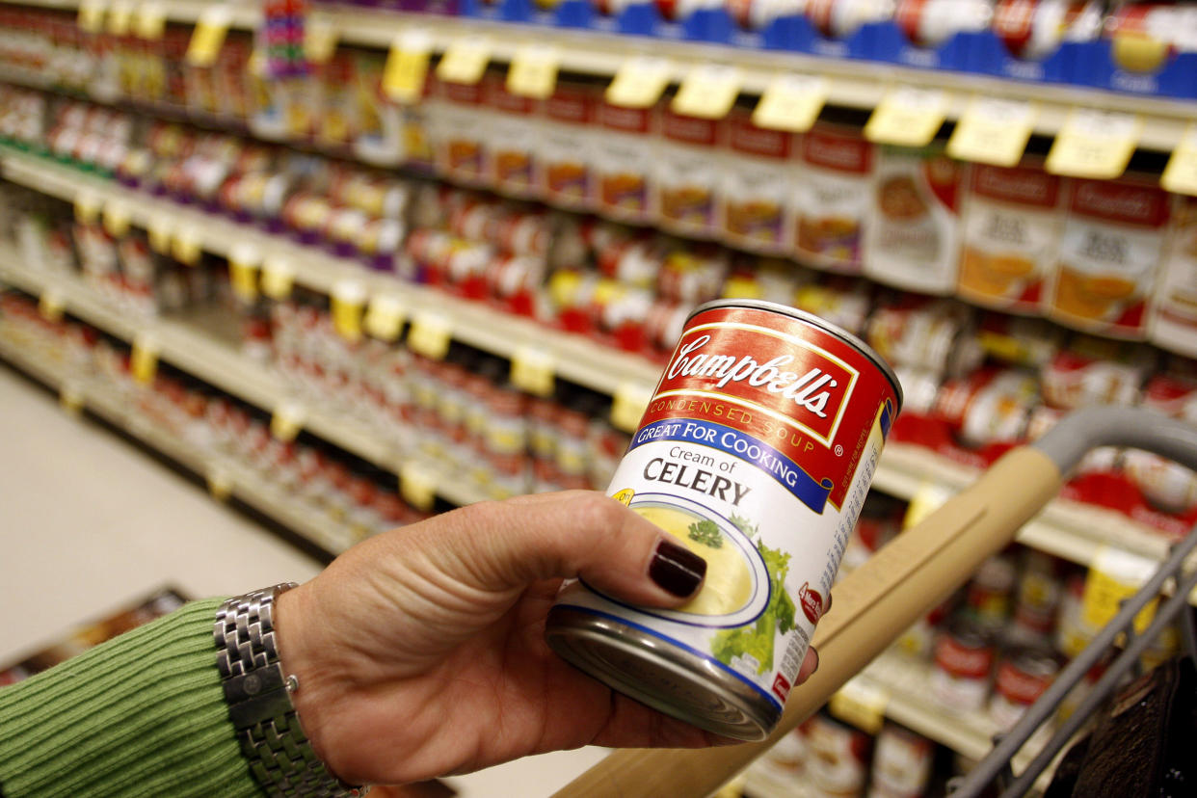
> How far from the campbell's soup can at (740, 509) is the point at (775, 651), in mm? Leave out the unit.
35
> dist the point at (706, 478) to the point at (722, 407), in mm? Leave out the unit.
19
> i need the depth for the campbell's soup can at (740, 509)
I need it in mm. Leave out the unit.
332
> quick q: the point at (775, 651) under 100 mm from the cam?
No.
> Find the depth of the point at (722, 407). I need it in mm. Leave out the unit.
341
